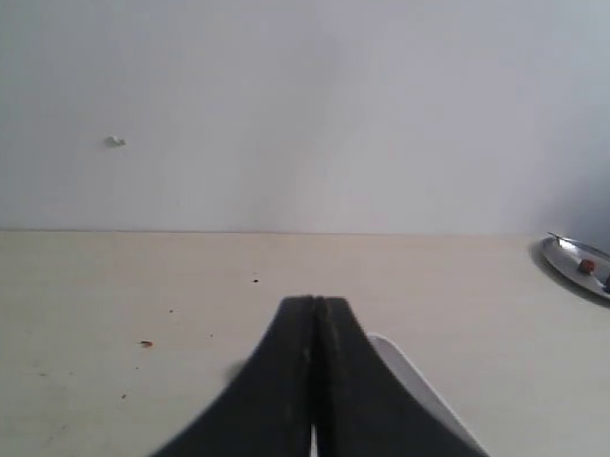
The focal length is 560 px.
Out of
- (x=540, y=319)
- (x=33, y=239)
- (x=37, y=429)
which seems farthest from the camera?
(x=540, y=319)

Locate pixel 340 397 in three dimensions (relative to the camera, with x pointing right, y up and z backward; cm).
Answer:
(0.5, -2.3, -8.1)

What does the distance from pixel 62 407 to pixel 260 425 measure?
0.467m

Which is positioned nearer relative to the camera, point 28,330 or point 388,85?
point 28,330

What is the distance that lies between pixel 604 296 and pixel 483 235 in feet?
0.680

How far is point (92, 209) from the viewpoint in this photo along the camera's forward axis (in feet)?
2.236

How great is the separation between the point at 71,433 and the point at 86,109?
327 mm

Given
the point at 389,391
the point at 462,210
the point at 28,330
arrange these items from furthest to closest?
the point at 462,210, the point at 28,330, the point at 389,391

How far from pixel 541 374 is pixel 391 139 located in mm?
354

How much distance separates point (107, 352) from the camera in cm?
54.3

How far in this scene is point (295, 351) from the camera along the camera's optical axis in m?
0.093

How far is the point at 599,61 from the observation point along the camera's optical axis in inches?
33.11

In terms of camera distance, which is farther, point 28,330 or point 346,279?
point 346,279

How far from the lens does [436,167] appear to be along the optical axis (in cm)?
85.1

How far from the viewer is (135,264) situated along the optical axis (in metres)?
0.667

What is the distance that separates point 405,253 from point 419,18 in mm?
350

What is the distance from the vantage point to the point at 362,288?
2.458 feet

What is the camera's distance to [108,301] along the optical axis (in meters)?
0.603

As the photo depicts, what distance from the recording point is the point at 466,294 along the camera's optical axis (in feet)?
2.652

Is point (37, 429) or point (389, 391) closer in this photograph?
point (389, 391)

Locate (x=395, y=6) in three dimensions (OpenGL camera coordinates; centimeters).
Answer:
(10.9, 26.9, -66.5)

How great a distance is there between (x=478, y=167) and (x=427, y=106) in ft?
0.545

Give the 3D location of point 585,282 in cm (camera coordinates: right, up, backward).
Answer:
(46.1, -8.9, -93.7)
